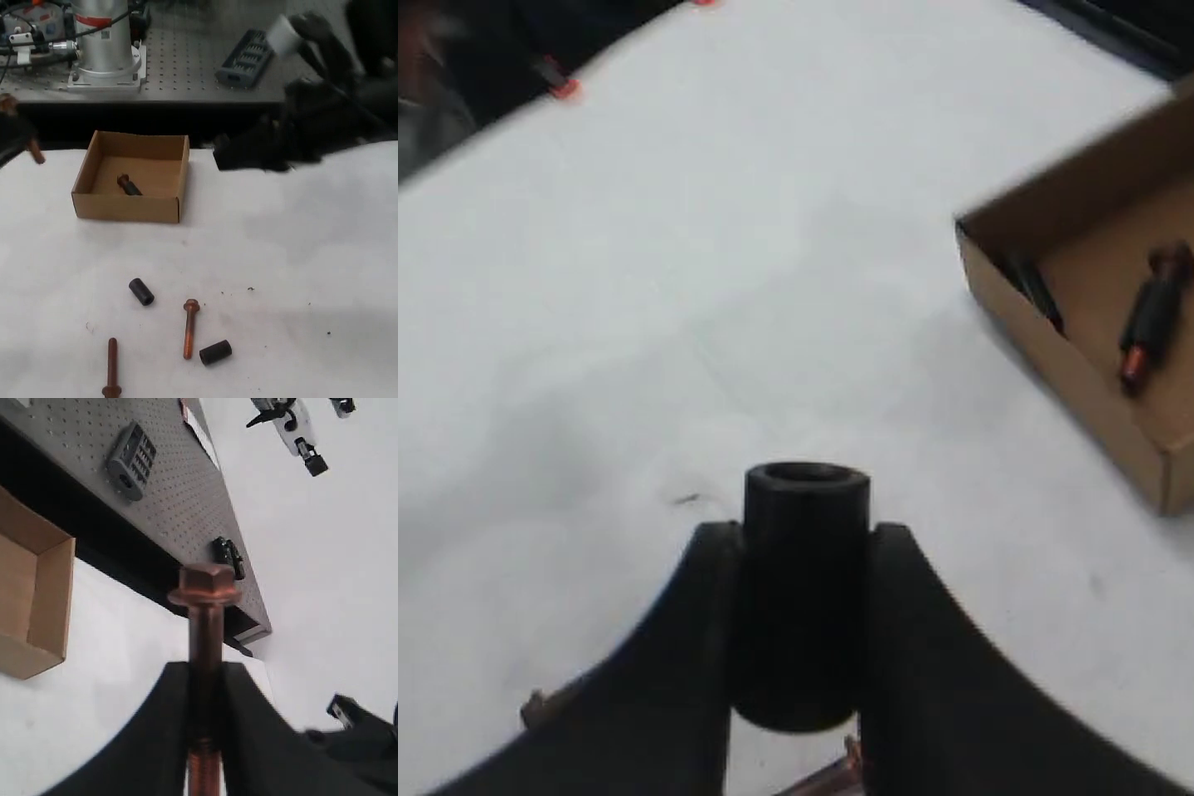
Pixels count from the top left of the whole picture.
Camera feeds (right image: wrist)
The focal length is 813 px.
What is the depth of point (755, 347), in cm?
41.8
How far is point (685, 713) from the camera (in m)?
0.073
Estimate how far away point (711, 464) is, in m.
0.390
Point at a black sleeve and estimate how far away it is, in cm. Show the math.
Location: (805, 639)
Endpoints: (794, 733), (805, 464)
Apparent size = √((805 - 794)² + (733 - 464)²) = 269 px
True size ≈ 3.7 cm
Distance from the camera = focal length × true size / apparent size = 813 × 3.7 / 269 = 11.2 cm
